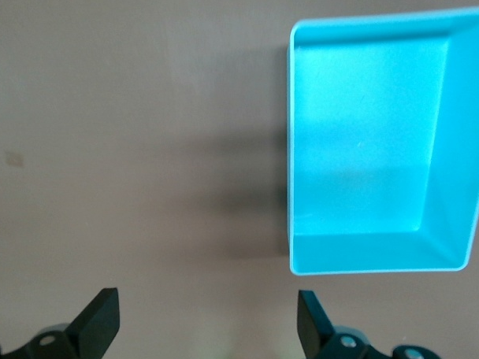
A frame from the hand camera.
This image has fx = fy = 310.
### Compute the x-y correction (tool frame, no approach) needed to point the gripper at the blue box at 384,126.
right by 243 mm and up by 116 mm

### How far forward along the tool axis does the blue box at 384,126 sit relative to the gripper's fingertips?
about 304 mm

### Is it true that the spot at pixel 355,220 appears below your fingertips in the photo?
no

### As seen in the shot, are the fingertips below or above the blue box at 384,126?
below

